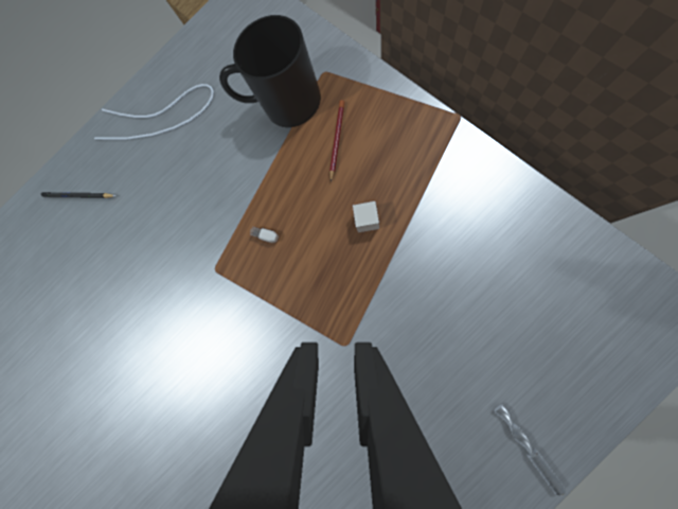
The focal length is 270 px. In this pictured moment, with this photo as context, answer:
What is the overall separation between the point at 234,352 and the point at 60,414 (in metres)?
0.272

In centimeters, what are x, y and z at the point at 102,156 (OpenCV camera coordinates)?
(-38.9, -16.1, 43.9)

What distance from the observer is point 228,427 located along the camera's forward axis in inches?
13.04

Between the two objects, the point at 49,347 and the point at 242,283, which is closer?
the point at 242,283

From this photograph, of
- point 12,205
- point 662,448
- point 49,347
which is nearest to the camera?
point 49,347

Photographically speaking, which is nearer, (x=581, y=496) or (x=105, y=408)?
(x=105, y=408)

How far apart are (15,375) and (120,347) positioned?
0.594ft

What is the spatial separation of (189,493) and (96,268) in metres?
0.335

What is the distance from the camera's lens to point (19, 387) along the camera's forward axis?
391 mm

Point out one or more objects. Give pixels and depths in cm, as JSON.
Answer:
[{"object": "mug", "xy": [267, 57], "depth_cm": 36.1}, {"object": "pen", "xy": [337, 139], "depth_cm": 36.3}, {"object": "plug", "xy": [264, 234], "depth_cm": 35.1}, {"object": "pencil", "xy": [76, 195], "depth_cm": 42.3}, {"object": "cube", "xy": [366, 216], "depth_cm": 31.8}]

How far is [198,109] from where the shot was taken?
1.383 ft

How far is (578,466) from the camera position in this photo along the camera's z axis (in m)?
0.267

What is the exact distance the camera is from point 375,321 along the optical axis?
0.323 meters

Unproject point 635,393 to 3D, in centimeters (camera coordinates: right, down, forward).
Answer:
(29.9, 14.1, 26.9)

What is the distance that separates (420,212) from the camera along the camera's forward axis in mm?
336

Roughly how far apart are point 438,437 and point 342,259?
225 mm

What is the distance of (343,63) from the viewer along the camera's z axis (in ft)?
1.284

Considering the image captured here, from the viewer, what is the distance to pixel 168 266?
1.258 feet
